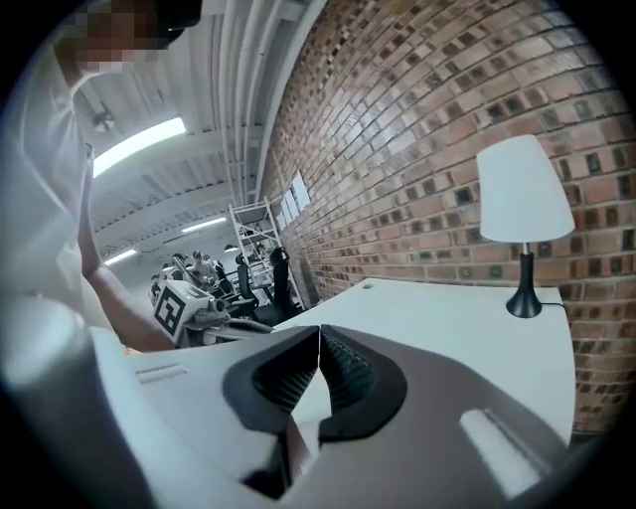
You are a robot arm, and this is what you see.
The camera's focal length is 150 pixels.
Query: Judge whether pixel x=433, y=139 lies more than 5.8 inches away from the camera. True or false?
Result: true
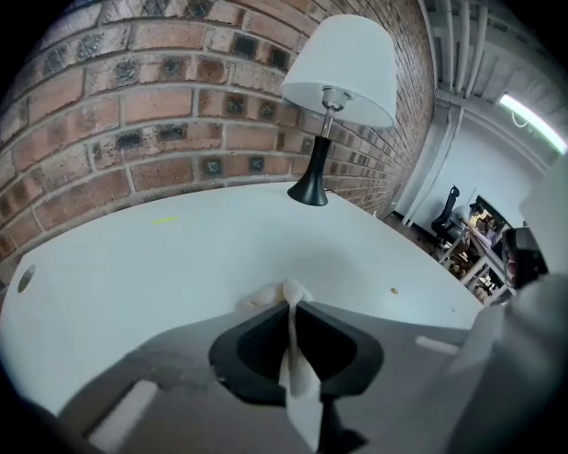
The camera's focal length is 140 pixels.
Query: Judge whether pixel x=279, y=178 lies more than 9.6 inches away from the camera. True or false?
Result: true
